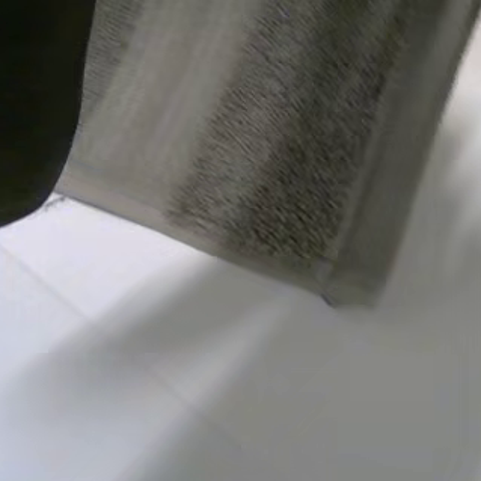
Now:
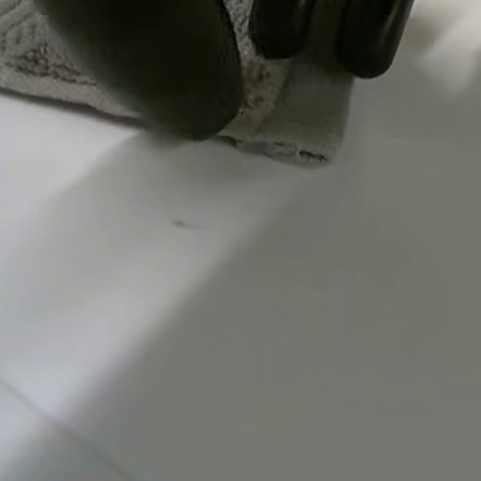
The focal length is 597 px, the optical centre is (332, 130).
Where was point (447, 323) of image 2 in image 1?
[441, 372]
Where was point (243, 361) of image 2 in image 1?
[293, 391]
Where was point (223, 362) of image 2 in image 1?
[279, 391]
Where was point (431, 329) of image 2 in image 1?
[430, 376]
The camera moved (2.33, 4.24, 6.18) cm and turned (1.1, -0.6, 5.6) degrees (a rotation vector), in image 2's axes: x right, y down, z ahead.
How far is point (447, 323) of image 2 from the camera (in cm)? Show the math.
In image 1: (441, 372)
Lens distortion: small
Corrected for the turn = (441, 372) rotated by (-1.1, 0.6, -5.6) degrees = (472, 374)
Disparity in y = 374 - 323 = 51 px
Pixels from centre = 374 - 130 = 244 px
Depth = (focal length * move down - pixels from centre * move ahead) / disparity = (597 * 4.24 - 244 * 6.18) / 51 = (2531.28 - 1507.92) / 51 = 1023.36 / 51 = 20.1 cm
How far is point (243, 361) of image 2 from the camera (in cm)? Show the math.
In image 1: (293, 391)
Lens distortion: small
Corrected for the turn = (293, 391) rotated by (-1.1, 0.6, -5.6) degrees = (325, 407)
Disparity in x = 325 - 243 = 82 px
Pixels from centre = 325 - 332 = -7 px
Depth = (focal length * move right - pixels from centre * move ahead) / disparity = (597 * 2.33 - (-7) * 6.18) / 82 = (1391.01 - (-43.26)) / 82 = 1434.27 / 82 = 17.5 cm
